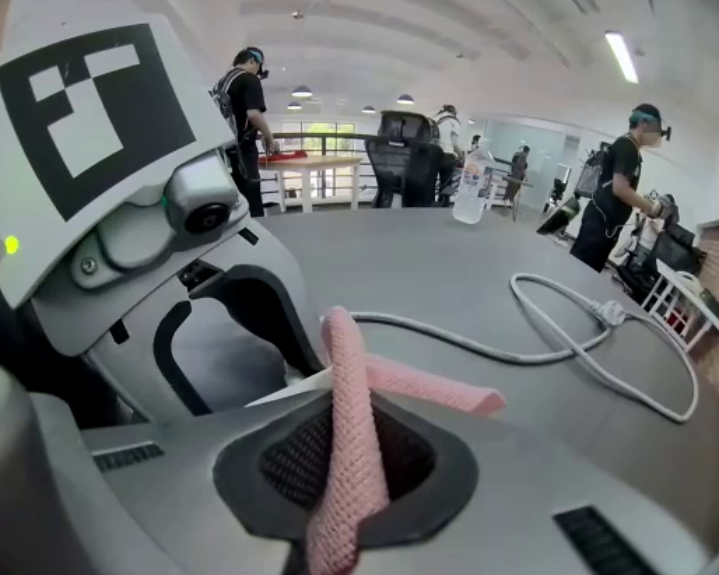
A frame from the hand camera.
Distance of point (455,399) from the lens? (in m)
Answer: 0.111 meters
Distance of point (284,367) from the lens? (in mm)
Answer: 154 millimeters
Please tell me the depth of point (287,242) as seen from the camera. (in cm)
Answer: 32.6 centimeters
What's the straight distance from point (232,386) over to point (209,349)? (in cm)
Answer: 4.8 centimeters
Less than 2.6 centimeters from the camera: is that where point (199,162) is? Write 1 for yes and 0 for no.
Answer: 0
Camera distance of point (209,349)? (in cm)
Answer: 15.6 centimeters
